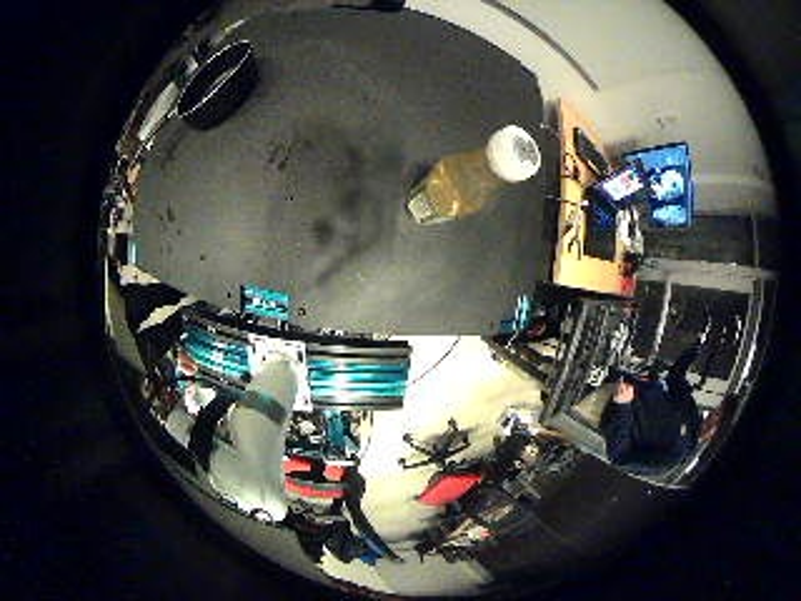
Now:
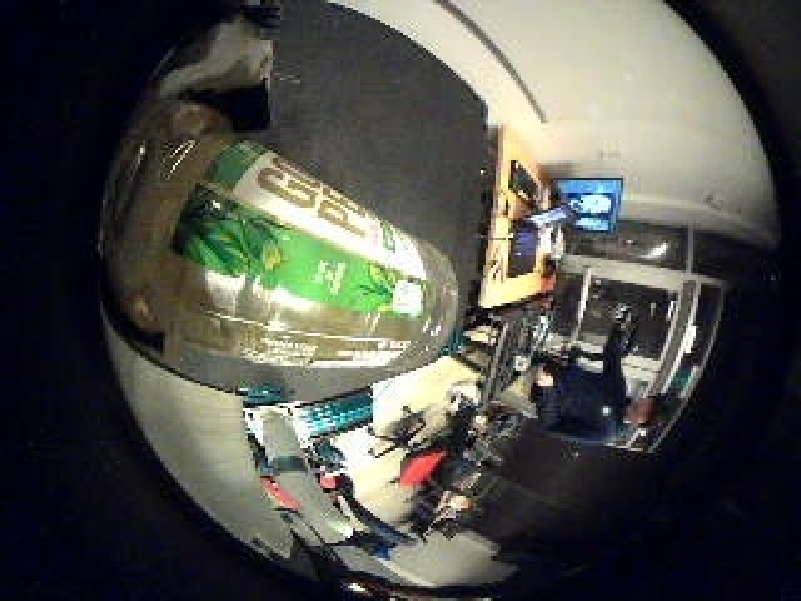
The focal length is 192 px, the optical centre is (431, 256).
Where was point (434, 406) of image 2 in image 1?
[484, 427]
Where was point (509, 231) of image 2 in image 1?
[582, 198]
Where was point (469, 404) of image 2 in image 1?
[523, 431]
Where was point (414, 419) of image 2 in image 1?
[458, 436]
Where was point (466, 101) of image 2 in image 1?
[515, 70]
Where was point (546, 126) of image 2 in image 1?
[600, 94]
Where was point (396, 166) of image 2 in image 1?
[450, 104]
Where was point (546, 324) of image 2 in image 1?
[626, 335]
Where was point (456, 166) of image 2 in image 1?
[513, 116]
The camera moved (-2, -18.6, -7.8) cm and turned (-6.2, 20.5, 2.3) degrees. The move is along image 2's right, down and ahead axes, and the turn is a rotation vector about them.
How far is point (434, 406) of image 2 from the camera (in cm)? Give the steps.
Same point in image 1: (484, 427)
Lens distortion: too large to triangulate
Depth ≈ 189.0 cm
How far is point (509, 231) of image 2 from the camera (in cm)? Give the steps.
Same point in image 1: (582, 198)
Lens distortion: too large to triangulate
Depth ≈ 75.5 cm
